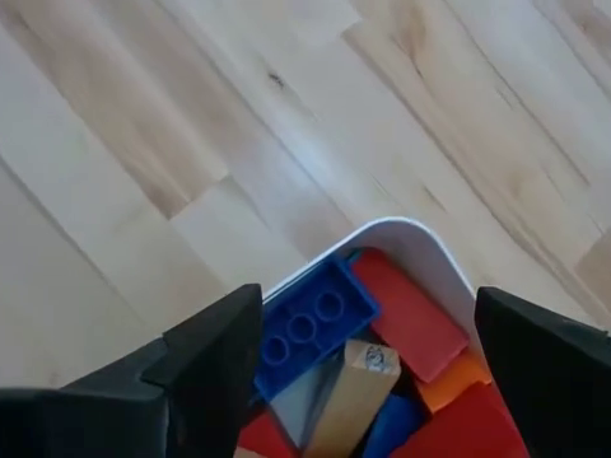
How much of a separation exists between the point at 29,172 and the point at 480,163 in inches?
10.32

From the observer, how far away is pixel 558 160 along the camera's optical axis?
27.0 centimetres

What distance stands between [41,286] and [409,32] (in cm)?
26.3

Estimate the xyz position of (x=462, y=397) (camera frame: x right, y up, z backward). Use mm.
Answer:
(69, -74, -176)

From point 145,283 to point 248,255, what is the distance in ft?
0.18

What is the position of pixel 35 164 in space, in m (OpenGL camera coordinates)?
(-0.144, 0.034, -0.231)

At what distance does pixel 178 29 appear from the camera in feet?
0.82

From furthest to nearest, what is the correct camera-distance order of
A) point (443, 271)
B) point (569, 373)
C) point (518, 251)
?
point (518, 251), point (443, 271), point (569, 373)

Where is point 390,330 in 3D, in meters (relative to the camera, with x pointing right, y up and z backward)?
(0.038, -0.045, -0.182)

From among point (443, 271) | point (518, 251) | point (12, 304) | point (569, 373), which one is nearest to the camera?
point (569, 373)

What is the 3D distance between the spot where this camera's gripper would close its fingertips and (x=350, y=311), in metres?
0.07

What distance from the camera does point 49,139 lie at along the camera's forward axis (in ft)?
0.77

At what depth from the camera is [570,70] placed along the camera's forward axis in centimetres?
28.1

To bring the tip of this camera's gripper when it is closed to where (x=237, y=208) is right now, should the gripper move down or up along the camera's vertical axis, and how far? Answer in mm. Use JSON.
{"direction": "up", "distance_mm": 31}

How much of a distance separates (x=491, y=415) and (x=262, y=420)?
97mm

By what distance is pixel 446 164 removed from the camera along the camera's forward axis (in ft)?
0.85

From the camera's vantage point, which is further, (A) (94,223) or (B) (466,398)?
(A) (94,223)

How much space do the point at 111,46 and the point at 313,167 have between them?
134 mm

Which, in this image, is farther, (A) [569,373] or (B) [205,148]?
(B) [205,148]

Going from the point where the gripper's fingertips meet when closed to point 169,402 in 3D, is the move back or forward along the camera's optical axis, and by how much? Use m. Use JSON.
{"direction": "back", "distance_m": 0.047}

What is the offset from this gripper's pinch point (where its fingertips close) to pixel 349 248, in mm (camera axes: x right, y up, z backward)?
(1, 11, -72)

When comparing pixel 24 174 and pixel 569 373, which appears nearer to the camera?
pixel 569 373

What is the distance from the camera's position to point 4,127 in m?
0.23

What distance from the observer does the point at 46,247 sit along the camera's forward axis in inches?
8.88

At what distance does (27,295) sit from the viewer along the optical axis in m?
0.22

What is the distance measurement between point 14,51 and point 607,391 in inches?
11.70

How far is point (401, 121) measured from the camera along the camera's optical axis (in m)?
0.26
